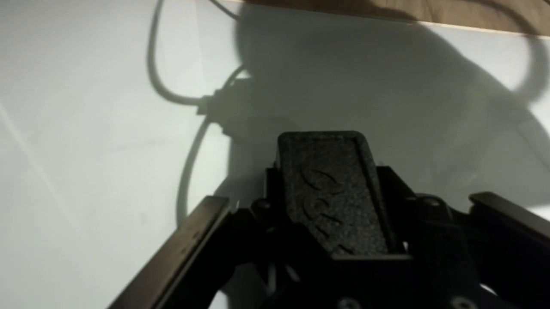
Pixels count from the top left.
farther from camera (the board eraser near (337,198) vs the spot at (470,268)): The board eraser near (337,198)
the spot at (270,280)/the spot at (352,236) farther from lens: The spot at (352,236)
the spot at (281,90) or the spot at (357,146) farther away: The spot at (281,90)
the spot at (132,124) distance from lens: 21.5 centimetres
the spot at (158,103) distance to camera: 23.2 centimetres
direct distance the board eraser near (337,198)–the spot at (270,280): 5.1 centimetres
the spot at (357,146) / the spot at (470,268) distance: 8.9 centimetres
